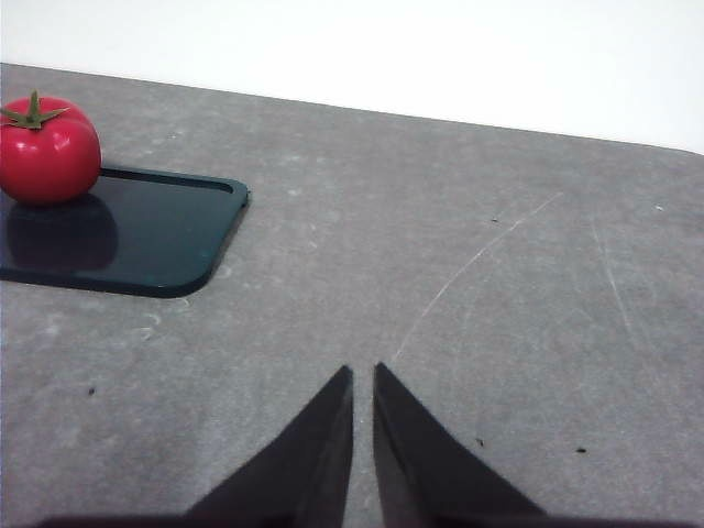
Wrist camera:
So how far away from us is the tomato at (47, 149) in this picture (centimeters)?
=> It's roughly 34.6 centimeters from the lens.
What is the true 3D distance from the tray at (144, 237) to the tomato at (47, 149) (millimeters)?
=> 87 millimeters
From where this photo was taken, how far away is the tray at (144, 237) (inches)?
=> Maybe 14.2 inches.
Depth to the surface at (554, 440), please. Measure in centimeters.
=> 25.9 centimeters.
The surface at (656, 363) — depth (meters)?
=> It's 0.321 meters away.
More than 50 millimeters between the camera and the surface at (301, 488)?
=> Yes.
